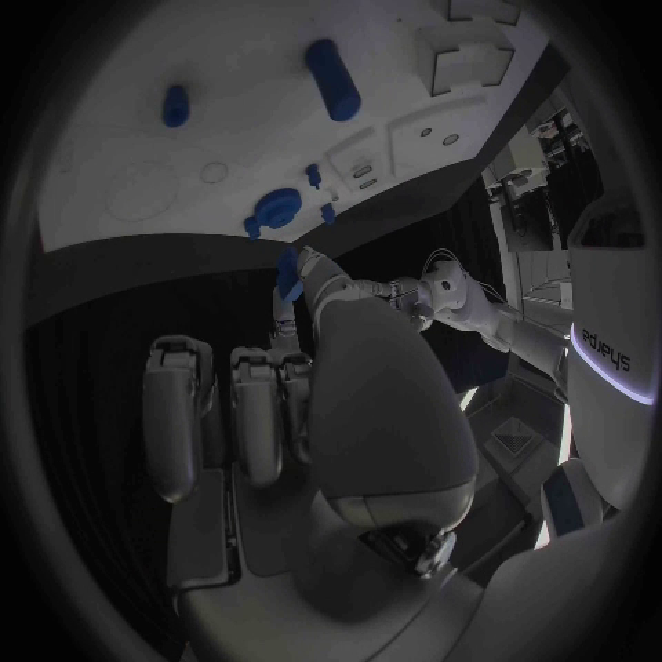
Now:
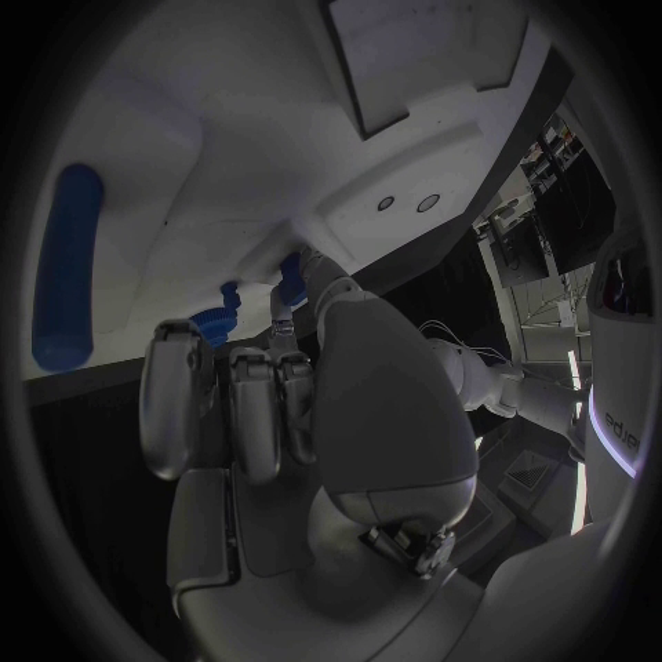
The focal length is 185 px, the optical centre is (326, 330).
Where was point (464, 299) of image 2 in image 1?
[470, 253]
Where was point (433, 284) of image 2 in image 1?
[442, 233]
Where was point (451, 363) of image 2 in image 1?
[455, 277]
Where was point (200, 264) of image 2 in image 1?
[311, 139]
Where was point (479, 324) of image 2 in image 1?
[483, 279]
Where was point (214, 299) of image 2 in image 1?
[296, 178]
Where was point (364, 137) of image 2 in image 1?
[431, 95]
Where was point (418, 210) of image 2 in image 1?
[444, 143]
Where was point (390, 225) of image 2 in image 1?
[424, 150]
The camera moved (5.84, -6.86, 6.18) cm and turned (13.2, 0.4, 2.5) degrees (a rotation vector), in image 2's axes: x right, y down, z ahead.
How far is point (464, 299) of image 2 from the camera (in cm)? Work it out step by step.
Same point in image 1: (470, 253)
Lens distortion: too large to triangulate
Depth ≈ 112.9 cm
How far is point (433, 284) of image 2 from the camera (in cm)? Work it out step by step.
Same point in image 1: (442, 233)
Lens distortion: too large to triangulate
Depth ≈ 121.1 cm
